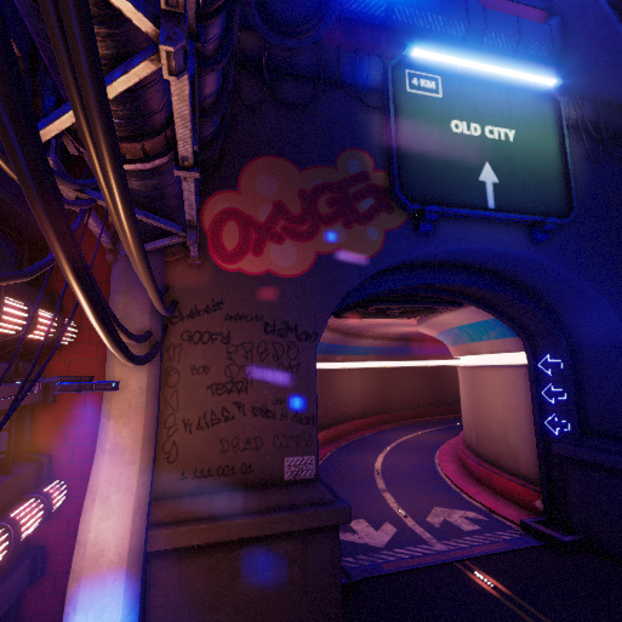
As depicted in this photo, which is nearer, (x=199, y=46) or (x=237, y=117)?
(x=199, y=46)

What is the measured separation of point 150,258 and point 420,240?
28.9 ft

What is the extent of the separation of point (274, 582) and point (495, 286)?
557 inches

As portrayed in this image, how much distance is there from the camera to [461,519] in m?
20.0

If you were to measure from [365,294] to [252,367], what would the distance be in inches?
241

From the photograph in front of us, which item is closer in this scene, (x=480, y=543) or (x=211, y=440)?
(x=211, y=440)

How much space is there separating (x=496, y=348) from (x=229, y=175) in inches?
743

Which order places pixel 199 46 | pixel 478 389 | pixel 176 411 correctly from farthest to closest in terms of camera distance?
pixel 478 389, pixel 176 411, pixel 199 46

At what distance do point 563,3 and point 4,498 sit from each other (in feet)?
97.7

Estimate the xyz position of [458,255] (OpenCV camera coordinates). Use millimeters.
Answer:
(5771, -2184, 15007)

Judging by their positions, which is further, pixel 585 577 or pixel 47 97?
pixel 585 577

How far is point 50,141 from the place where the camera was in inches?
208

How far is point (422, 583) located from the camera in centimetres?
1430

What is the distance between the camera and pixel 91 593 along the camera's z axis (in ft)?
21.8

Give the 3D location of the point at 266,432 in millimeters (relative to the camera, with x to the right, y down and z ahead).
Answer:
(-1286, 3489, 11246)

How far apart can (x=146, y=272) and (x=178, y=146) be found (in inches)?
69.4

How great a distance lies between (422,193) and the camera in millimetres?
13091

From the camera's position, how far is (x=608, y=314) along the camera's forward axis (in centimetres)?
1569

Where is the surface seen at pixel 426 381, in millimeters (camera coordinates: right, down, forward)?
(17708, 10738, 59339)

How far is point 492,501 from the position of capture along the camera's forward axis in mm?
22099

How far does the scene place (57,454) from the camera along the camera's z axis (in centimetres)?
1159

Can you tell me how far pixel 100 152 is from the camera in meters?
3.35

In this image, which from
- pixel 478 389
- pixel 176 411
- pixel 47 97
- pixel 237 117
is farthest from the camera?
pixel 478 389
